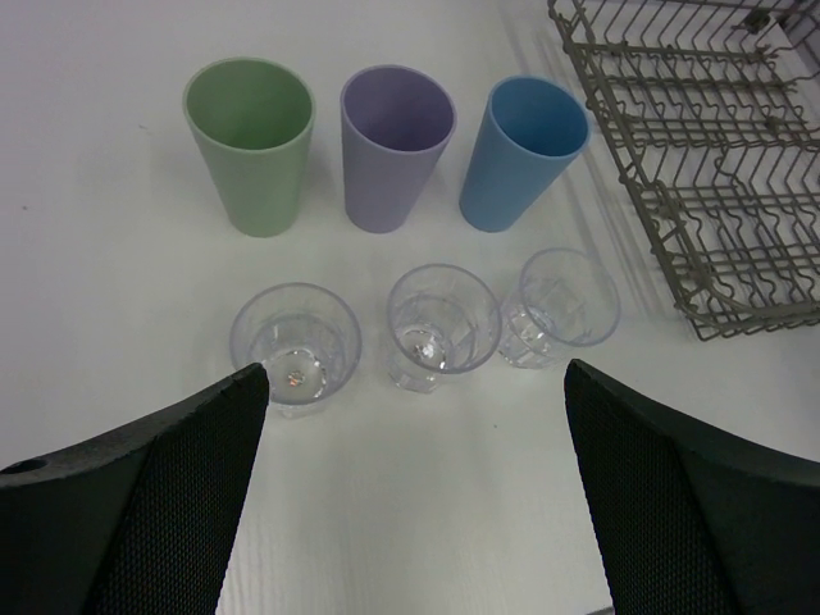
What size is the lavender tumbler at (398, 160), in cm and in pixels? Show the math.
Real span ≈ 13.7 cm
Edge pixels: (398, 65), (398, 227)
Apparent span = 227 - 65 = 162 px
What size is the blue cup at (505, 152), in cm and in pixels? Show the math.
Real span ≈ 13.1 cm
Edge pixels: (460, 201), (564, 90)
Apparent span = √((564 - 460)² + (201 - 90)²) = 152 px
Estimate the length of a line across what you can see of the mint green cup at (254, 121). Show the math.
Real span ≈ 13.0 cm
Edge pixels: (228, 59), (295, 216)
Apparent span = √((295 - 228)² + (216 - 59)²) = 171 px
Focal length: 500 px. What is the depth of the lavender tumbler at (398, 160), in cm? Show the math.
Distance = focal length · real span / apparent span = 500 · 13.7 / 162 = 42.3 cm
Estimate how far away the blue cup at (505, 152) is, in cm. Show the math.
Distance = focal length · real span / apparent span = 500 · 13.1 / 152 = 43.1 cm
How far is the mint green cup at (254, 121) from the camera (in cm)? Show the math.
Distance = focal length · real span / apparent span = 500 · 13.0 / 171 = 38.0 cm
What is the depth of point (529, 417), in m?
0.429
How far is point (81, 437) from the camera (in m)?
0.353
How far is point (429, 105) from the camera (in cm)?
39.9
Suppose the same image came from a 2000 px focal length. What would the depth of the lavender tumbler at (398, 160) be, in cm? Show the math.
Distance = focal length · real span / apparent span = 2000 · 13.7 / 162 = 169.1 cm
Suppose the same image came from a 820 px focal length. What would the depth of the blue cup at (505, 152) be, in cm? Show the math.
Distance = focal length · real span / apparent span = 820 · 13.1 / 152 = 70.7 cm
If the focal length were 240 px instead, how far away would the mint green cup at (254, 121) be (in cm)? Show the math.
Distance = focal length · real span / apparent span = 240 · 13.0 / 171 = 18.2 cm
